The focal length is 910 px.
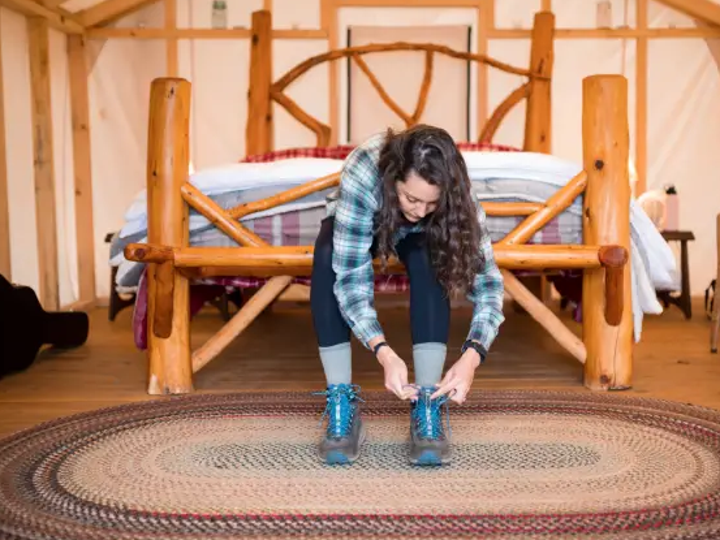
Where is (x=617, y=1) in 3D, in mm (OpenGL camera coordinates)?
(1351, 1406, -4723)

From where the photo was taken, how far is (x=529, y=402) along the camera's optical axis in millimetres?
2361

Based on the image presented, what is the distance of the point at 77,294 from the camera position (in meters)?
4.77

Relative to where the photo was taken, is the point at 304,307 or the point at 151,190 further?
the point at 304,307

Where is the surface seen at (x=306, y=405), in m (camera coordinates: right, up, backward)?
(-0.14, -0.35, -2.37)

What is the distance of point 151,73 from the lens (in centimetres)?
481

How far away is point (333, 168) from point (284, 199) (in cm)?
19

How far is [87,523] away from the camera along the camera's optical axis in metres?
1.52

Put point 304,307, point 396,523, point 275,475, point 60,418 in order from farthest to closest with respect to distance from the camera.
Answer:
point 304,307, point 60,418, point 275,475, point 396,523

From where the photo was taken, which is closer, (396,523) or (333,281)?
(396,523)

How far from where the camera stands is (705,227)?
4765 millimetres

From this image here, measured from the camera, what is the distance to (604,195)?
2519 mm

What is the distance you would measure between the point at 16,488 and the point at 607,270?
61.6 inches

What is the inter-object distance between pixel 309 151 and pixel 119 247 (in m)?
1.33

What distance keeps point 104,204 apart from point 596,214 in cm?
307

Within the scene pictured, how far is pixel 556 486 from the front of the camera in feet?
5.49

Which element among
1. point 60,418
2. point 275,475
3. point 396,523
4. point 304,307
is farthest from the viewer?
point 304,307

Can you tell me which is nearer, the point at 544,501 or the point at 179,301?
the point at 544,501

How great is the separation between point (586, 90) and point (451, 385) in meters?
1.23

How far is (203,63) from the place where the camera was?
480cm

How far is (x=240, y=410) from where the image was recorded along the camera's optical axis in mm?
2331

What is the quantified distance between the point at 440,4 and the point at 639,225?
246 centimetres

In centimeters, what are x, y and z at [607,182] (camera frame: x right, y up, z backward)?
(69, 24, -252)
